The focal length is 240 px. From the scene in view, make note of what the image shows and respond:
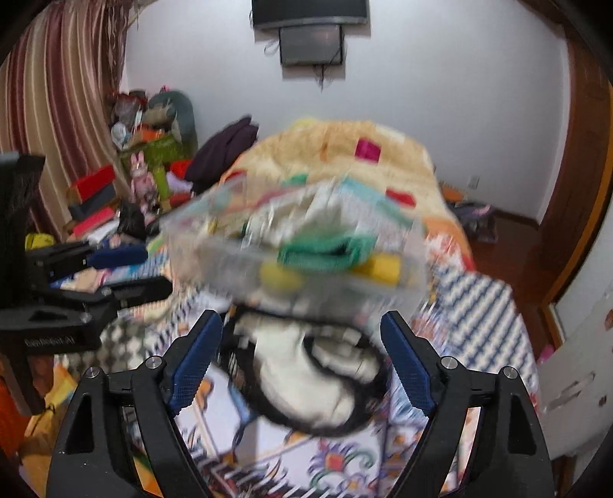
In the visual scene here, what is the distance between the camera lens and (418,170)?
2.319ft

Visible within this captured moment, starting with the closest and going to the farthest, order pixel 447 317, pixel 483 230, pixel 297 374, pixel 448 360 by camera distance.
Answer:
pixel 448 360
pixel 297 374
pixel 447 317
pixel 483 230

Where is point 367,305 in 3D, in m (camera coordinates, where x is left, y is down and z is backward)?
(-0.050, 0.038, -0.169)

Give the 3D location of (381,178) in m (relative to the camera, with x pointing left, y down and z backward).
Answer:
(-0.240, -0.223, -0.645)

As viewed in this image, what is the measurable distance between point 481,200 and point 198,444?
2.08m

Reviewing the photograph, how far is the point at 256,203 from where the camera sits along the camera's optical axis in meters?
0.35

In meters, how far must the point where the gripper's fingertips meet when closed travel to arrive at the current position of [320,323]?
0.07

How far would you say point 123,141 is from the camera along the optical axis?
130.8cm

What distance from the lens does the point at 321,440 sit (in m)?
0.13

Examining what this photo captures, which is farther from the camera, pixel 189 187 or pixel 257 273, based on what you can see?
pixel 189 187

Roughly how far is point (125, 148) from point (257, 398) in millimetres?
1900

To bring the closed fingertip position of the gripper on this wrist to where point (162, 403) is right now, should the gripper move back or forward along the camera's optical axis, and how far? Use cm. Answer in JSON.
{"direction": "back", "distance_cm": 7.9}

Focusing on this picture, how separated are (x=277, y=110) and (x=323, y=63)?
47.4 cm

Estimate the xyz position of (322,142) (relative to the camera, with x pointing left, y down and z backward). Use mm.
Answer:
(-78, -378, -737)

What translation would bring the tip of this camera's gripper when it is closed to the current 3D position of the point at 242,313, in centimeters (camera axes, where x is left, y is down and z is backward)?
(4.5, 0.9, -4.5)

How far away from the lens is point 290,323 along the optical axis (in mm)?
198

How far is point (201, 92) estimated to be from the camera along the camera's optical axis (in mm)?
1377

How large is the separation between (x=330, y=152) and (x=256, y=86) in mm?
1085

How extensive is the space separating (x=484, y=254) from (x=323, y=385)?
4.862ft

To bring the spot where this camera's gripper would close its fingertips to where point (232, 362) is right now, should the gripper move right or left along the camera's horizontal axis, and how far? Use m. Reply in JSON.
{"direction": "left", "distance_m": 0.048}

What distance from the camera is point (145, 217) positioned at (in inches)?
32.50

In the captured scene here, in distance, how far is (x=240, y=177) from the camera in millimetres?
327

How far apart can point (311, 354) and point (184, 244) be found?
0.16 meters

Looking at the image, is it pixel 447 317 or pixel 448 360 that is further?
pixel 447 317

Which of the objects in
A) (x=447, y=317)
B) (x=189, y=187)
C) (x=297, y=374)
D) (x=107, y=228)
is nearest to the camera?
(x=297, y=374)

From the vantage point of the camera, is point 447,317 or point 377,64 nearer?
point 447,317

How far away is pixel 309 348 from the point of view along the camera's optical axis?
0.605 feet
